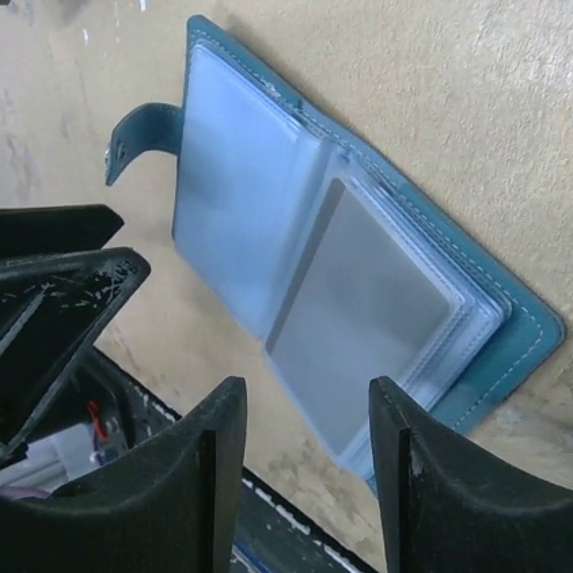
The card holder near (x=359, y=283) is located 0.035 metres from the end effector's fingertips.
